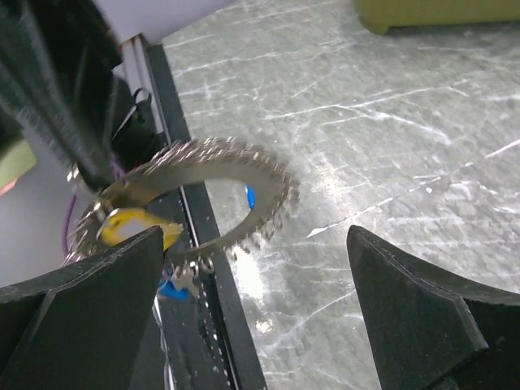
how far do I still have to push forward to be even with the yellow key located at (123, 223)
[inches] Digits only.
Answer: 0.3
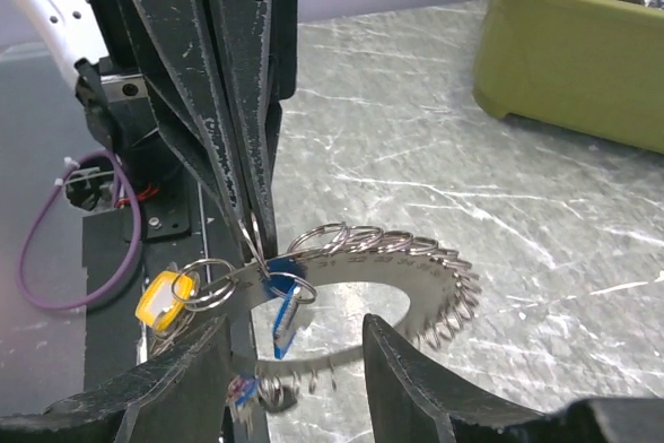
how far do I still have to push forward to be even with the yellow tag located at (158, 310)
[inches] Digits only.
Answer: 0.3
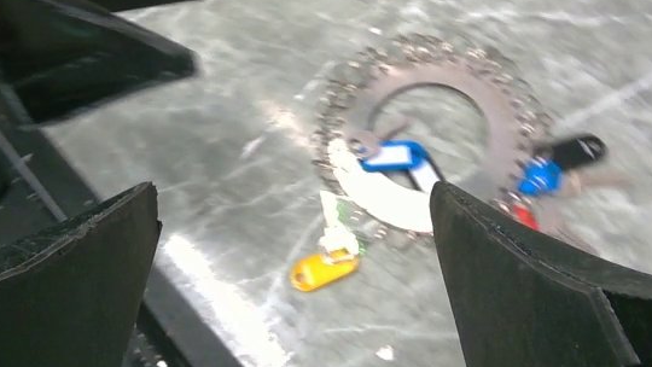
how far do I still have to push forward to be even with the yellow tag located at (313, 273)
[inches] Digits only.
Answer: 2.2
